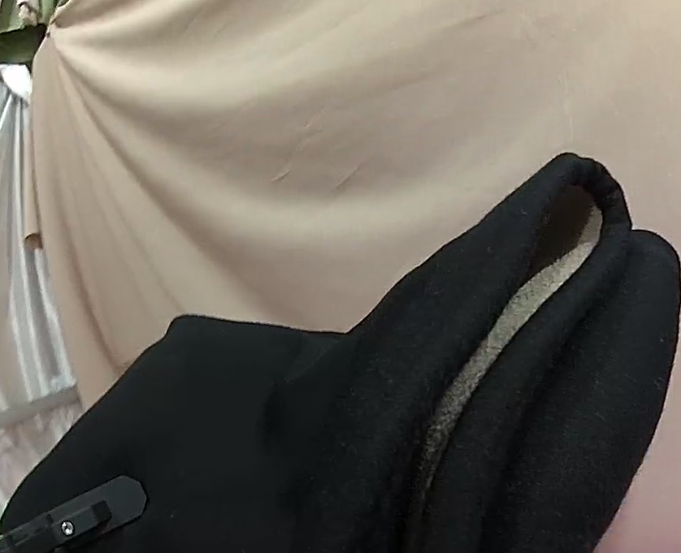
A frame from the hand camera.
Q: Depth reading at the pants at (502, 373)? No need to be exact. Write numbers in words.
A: Three inches
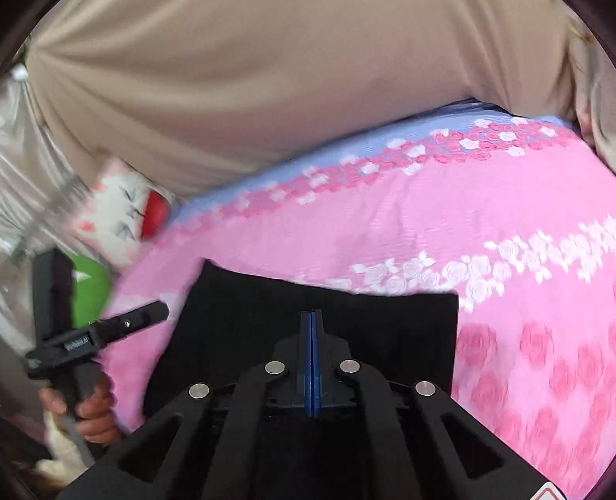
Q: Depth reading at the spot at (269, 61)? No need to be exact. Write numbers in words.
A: Thirteen inches
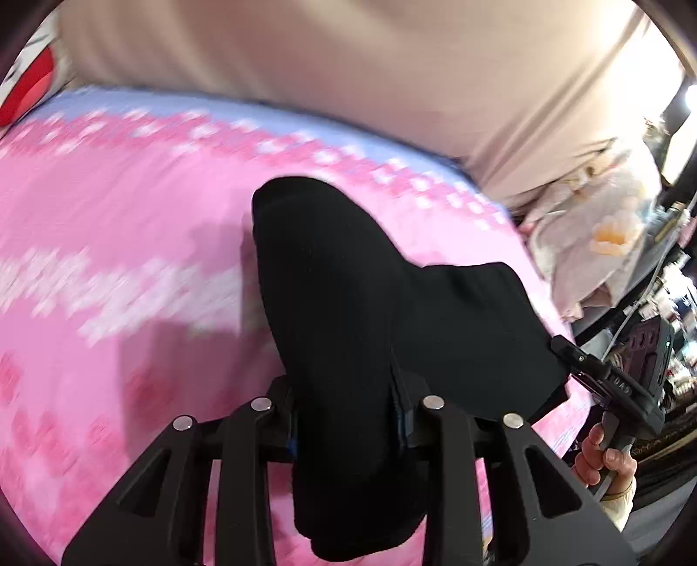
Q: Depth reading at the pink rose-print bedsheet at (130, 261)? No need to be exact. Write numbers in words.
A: Six inches
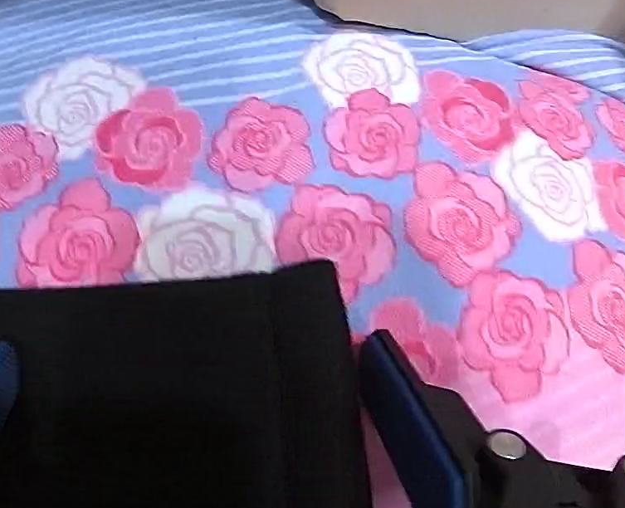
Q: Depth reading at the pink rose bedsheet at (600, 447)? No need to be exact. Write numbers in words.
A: Five inches
